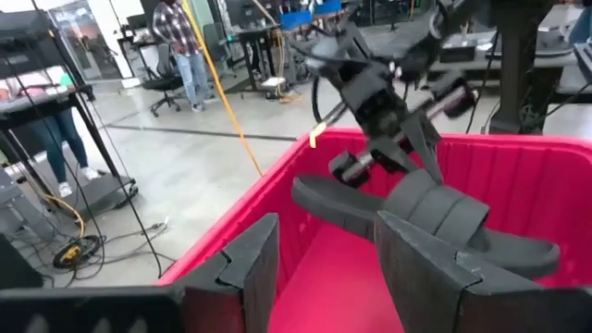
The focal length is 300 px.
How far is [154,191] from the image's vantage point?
8.863 feet

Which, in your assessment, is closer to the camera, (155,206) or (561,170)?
(561,170)

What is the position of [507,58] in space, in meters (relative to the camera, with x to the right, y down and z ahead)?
(0.374, -0.199, 0.531)

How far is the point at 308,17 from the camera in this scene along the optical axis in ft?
16.25

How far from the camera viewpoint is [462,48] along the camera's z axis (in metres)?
1.02

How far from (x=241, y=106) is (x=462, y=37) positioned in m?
3.61

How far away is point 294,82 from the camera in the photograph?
4.93 metres

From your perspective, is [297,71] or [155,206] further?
[297,71]

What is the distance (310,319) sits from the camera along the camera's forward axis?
0.46 m

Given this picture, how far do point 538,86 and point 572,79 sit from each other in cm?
13.0

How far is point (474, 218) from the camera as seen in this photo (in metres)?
0.25

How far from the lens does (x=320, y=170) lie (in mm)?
593

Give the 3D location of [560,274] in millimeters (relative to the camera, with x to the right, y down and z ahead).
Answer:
(373, 149, 423)

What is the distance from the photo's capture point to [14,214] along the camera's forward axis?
201.3 cm

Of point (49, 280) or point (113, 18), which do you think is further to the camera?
point (113, 18)

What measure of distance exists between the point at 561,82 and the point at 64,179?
3412mm

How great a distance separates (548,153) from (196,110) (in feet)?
15.41
